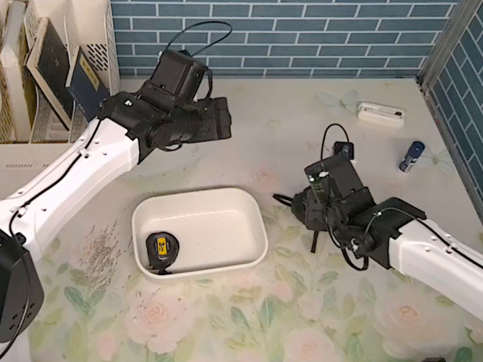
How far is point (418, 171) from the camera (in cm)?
105.6
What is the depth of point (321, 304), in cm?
87.5
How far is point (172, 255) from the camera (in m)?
0.901
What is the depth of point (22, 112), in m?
1.005
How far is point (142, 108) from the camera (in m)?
0.596
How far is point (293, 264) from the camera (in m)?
0.924
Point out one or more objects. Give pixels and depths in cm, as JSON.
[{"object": "black yellow tape measure", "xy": [162, 247], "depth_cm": 90.5}, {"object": "dark blue booklet", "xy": [86, 87], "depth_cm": 106.9}, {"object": "white oval storage box", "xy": [217, 230], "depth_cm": 96.2}, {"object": "cream file organizer rack", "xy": [19, 80], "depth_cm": 93.4}, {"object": "white book", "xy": [15, 60], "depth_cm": 89.9}, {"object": "small blue bottle", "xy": [417, 148], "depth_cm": 98.8}]
